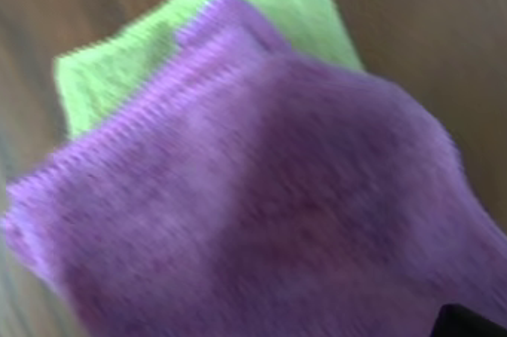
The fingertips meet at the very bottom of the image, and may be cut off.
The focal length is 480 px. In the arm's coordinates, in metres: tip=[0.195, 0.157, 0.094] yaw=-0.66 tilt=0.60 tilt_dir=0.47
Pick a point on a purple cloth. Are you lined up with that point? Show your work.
Purple cloth: pixel (257, 232)
Spot straight below the gripper: (140, 278)
Gap right in the picture ≈ 0.037 m
Gap up in the picture ≈ 0.016 m
Picture right, in the arm's axes = (cos(yaw), sin(yaw)) = (cos(-0.66), sin(-0.66)) = (0.790, -0.613)
Picture up, in the arm's axes = (-sin(yaw), cos(yaw)) = (0.613, 0.790)
Move = gap right × picture right + gap up × picture up = 0.037 × (0.790, -0.613) + 0.016 × (0.613, 0.790) = (0.039, -0.010) m
New position = tip + move = (0.195, 0.157) + (0.039, -0.010) = (0.234, 0.147) m
Distance to move = √(0.039² + (-0.010)²) = 0.040 m
Lined up (within 0.02 m)? 0.040 ≥ 0.02, so no
